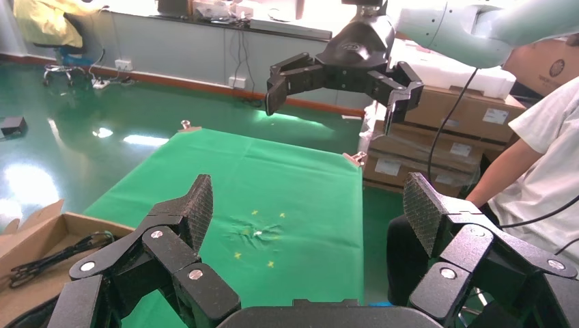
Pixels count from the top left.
> How far away from the viewer does the spot at pixel (147, 194) sit?
Measured from the camera, the spot at pixel (147, 194) is 0.69 meters away.
> Which is at a greater distance from the camera, the spot at pixel (238, 27) or the spot at pixel (266, 272)?
Of the spot at pixel (238, 27) and the spot at pixel (266, 272), the more remote from the camera is the spot at pixel (238, 27).
> In three-dimensional space, how far apart are the spot at pixel (491, 132) and the spot at pixel (147, 194)?
The spot at pixel (147, 194) lies at a distance from the spot at pixel (491, 132) of about 1.77 meters.
> Determine whether the spot at pixel (294, 115) is positioned at a distance of less than 4 meters from the camera.
Yes
> Need depth of the spot at pixel (5, 197) from the camera.
The camera is separated from the spot at pixel (5, 197) by 1.67 meters.
